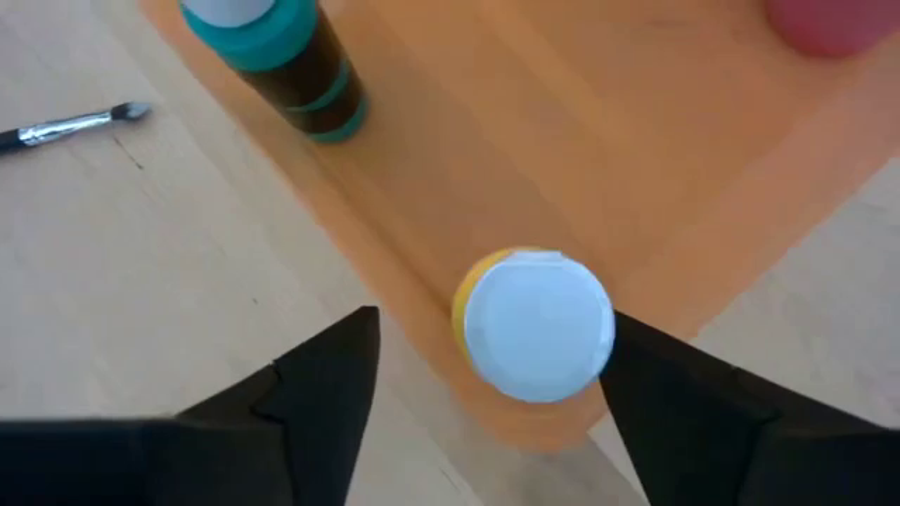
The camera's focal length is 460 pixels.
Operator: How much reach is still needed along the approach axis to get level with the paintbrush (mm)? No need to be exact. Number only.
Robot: 104
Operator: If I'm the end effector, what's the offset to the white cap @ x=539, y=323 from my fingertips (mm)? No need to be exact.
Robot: right 5 / up 16 / back 27
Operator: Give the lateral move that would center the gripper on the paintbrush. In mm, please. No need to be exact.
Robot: left 190
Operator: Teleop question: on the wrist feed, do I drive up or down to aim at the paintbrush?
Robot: up
